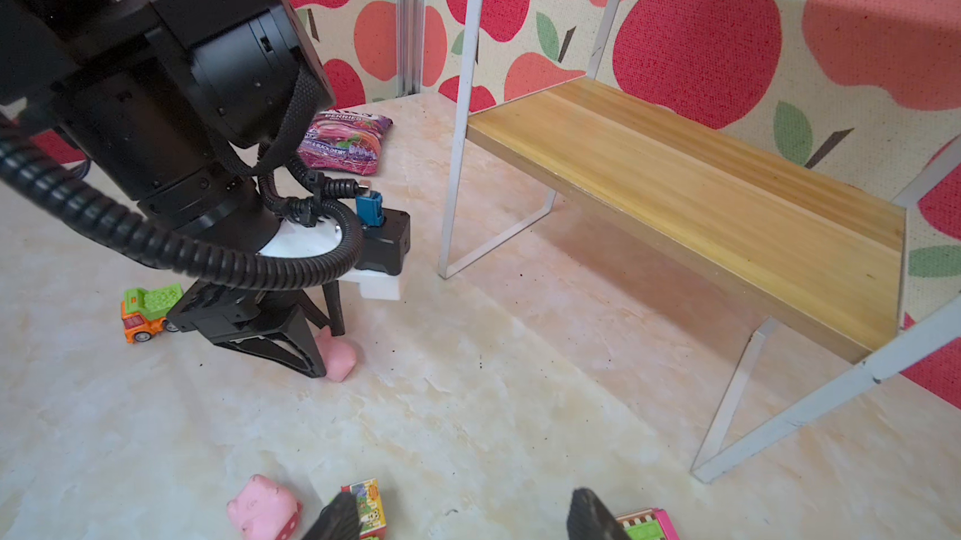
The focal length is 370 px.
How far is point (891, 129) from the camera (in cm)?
35.8
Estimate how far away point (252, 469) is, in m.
0.26
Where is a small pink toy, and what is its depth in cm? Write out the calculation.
Pixel: (266, 510)
Edges: (240, 492), (289, 537)
Apparent span = √((289 − 240)² + (537 − 492)²) = 67 px
True span ≈ 4.1 cm
Depth = focal length × true span ÷ apparent span = 370 × 4.1 ÷ 67 = 22.6 cm
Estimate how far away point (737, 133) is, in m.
0.44
